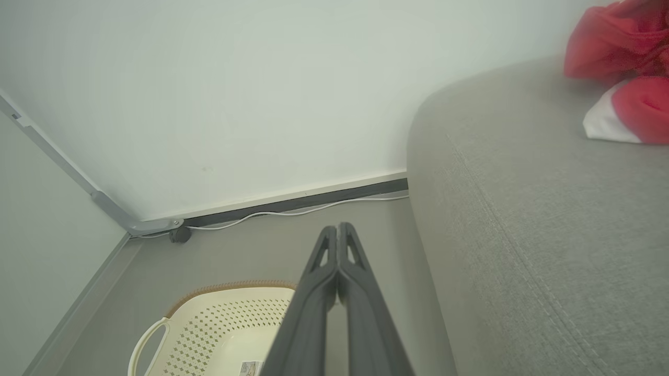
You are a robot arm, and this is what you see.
Q: Estimate how far from the lens the grey seat near (x=522, y=208) is. Use a full sentence.
A: The distance from the camera to the grey seat near (x=522, y=208) comes out to 217 mm.
Q: How far away from the viewer does point (x=420, y=304) sit? Use a full sentence.
A: From the lens, point (x=420, y=304) is about 533 mm away.
Q: How far is point (x=609, y=177) from me, looking through this camera? Use a full sentence.
A: The camera is separated from point (x=609, y=177) by 191 mm.
Q: Which is nearer to the camera, would you say: point (x=243, y=203) or point (x=267, y=71)? Use a full sentence.
A: Of point (x=243, y=203) and point (x=267, y=71), the camera is closer to point (x=267, y=71).
Q: I need to know if point (x=221, y=125) is closer than 500 mm to the camera. (Y/N)
A: N.
Q: Find out if point (x=262, y=164) is farther than 440 mm from the camera
(Y/N)
A: Y.
Q: What's the camera depth reading for point (x=44, y=133)? Use a full sentence.
A: From where the picture was taken, point (x=44, y=133) is about 692 mm away.
